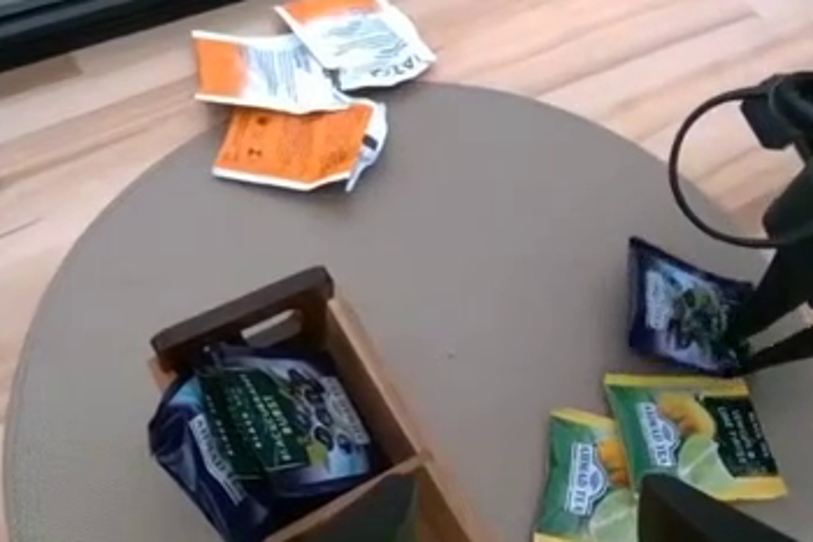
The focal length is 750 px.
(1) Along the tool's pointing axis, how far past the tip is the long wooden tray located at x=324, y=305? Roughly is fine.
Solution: about 19cm
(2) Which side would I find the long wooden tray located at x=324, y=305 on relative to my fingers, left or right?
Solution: left
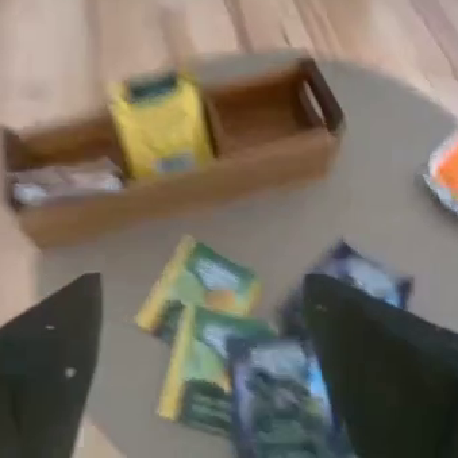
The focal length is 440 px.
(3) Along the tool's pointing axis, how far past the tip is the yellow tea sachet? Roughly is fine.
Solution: about 24cm
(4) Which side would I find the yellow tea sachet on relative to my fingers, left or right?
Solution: left
